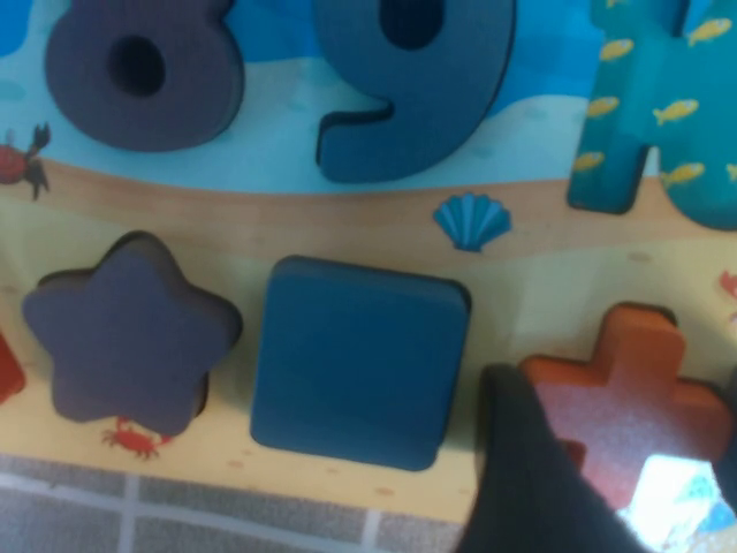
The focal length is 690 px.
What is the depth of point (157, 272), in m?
0.112
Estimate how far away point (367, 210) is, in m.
0.113
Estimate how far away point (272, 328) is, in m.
0.113
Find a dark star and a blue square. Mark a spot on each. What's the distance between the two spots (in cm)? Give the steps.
Dark star: at (128, 334), depth: about 11.5 cm
Blue square: at (358, 363), depth: about 11.4 cm
Gap in the image plane: about 3.8 cm
Depth gap = 11.5 - 11.4 = 0.1 cm
Straight-line distance = sqrt(gap in the image plane^2 + depth gap^2) = sqrt(3.8^2 + 0.1^2) = 3.8 cm
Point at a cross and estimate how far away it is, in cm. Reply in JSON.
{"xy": [628, 380], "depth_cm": 11.5}
